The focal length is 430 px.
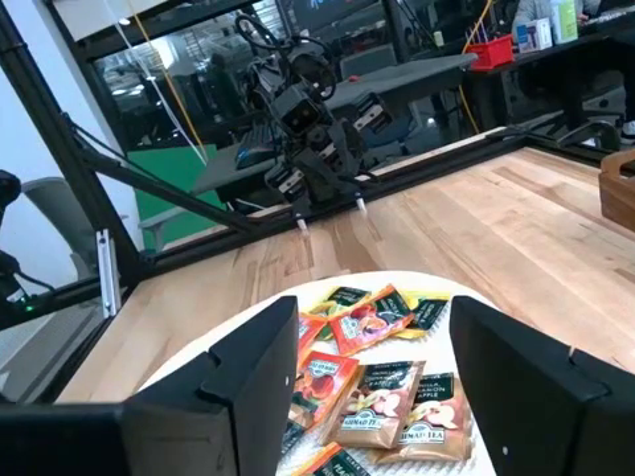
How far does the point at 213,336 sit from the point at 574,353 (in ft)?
1.449

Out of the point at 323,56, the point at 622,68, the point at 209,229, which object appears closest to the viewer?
the point at 323,56

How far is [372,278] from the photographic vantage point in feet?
1.559

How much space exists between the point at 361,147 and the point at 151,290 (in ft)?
1.284

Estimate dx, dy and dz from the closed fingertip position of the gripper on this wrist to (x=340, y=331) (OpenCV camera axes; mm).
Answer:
(6, 68, 291)

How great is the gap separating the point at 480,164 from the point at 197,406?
29.71 inches

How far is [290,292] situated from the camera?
50.7 cm

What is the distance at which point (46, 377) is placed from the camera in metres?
0.520

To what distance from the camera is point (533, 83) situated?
3.018 meters

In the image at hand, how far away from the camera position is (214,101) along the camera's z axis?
3.747 m

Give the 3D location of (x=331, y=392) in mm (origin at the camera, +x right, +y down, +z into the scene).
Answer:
(11, 117, 325)

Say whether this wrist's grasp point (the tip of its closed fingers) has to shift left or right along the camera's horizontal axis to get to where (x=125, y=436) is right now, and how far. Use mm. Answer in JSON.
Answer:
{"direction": "left", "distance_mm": 31}

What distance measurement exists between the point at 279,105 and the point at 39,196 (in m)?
1.577

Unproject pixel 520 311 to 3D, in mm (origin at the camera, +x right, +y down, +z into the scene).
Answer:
(169, 61, 347)

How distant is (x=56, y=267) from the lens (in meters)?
2.293

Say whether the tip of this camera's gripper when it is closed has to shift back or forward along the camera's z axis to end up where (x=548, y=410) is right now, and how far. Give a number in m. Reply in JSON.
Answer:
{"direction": "back", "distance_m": 0.045}

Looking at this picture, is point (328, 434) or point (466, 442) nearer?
point (466, 442)

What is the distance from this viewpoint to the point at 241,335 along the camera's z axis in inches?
3.21

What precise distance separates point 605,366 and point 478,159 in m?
0.744

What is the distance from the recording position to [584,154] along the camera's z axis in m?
0.598

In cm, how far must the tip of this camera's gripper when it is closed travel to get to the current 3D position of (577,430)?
5.6

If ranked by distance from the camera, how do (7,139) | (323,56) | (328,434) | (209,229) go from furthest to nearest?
(7,139) > (209,229) > (323,56) > (328,434)

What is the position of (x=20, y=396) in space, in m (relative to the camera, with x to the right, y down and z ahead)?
(-0.337, 0.180, 0.497)

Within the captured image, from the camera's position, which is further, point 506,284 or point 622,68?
point 622,68

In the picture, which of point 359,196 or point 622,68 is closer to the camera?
point 359,196

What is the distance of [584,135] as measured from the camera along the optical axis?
0.636m

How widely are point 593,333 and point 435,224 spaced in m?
0.283
